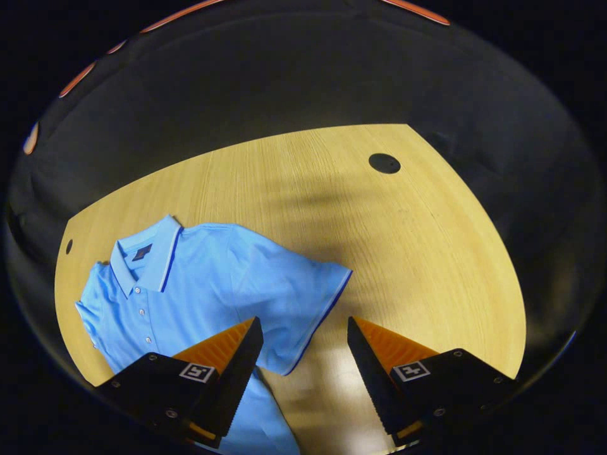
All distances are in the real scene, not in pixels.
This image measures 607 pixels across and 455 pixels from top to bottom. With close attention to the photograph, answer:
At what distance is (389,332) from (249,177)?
30.2 cm

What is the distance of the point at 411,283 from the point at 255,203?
9.15 inches

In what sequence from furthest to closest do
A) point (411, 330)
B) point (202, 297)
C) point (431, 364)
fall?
point (202, 297) > point (411, 330) > point (431, 364)

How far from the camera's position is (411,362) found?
0.222 feet

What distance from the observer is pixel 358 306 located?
191mm

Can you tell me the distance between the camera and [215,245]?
244 mm

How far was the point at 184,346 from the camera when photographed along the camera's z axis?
6.35 inches

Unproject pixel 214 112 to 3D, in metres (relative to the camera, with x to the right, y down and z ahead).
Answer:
(-0.154, -0.230, 0.275)

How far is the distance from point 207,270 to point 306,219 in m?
0.144

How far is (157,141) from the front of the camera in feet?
0.938

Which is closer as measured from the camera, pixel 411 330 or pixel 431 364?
pixel 431 364

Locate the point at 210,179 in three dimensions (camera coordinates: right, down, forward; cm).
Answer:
(-16.2, -9.7, 32.0)

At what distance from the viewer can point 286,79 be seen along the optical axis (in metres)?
0.242

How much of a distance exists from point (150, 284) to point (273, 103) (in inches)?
14.88

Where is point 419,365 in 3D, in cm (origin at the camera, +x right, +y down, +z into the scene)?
(5.2, 6.9, 5.8)

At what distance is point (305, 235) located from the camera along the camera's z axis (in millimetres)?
244

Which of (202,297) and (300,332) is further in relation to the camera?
(202,297)

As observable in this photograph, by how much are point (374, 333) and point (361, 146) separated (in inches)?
13.22

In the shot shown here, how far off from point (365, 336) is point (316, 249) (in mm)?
137

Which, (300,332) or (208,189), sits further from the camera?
(208,189)

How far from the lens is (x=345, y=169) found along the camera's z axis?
0.300 metres

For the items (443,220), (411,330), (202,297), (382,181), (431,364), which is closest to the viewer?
(431,364)

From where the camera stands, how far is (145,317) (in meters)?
0.178
